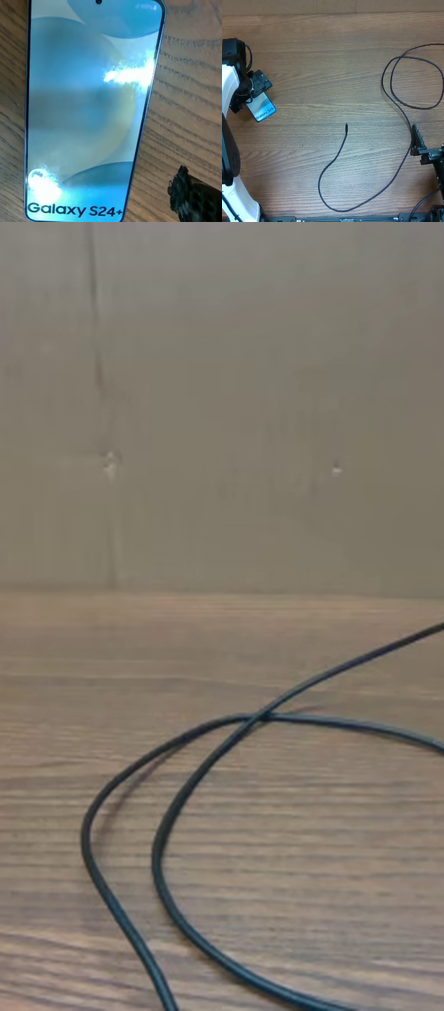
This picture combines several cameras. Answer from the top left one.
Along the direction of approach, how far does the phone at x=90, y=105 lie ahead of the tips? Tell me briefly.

Approx. 41mm.

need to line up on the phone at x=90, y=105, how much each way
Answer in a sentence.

Slide 6mm to the right and 21mm up.

